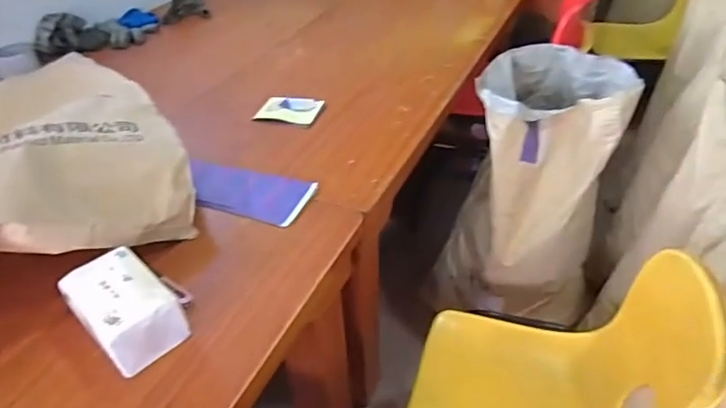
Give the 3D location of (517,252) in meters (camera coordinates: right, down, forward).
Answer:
(0.317, 0.099, 1.112)

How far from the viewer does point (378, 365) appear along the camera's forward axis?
3.990 ft

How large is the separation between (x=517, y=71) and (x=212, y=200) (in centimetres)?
82.4

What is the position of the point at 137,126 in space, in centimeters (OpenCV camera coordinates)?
(-33.6, -11.6, 80.9)

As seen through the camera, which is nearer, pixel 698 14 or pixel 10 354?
pixel 10 354

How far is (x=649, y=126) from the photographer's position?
1518mm

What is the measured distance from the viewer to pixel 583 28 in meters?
1.34

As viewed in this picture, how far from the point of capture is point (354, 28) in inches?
56.61

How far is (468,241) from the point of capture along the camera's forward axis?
4.088 feet

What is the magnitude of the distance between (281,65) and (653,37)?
1130 mm

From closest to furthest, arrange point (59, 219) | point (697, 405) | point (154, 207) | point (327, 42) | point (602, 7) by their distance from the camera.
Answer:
1. point (697, 405)
2. point (59, 219)
3. point (154, 207)
4. point (327, 42)
5. point (602, 7)

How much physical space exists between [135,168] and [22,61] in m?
0.67

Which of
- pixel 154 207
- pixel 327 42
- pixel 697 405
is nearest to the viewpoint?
pixel 697 405

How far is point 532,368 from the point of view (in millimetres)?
880

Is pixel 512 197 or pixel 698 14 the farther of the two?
pixel 698 14

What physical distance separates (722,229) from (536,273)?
0.39m

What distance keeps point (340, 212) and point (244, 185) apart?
0.568 feet

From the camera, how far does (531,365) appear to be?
88.2 centimetres

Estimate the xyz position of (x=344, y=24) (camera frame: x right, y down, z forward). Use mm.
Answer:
(-51, -484, 1462)

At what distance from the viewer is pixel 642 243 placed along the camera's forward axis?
3.530ft

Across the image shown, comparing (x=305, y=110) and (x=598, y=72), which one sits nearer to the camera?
(x=305, y=110)

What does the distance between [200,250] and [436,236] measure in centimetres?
83.4

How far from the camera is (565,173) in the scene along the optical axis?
1063mm
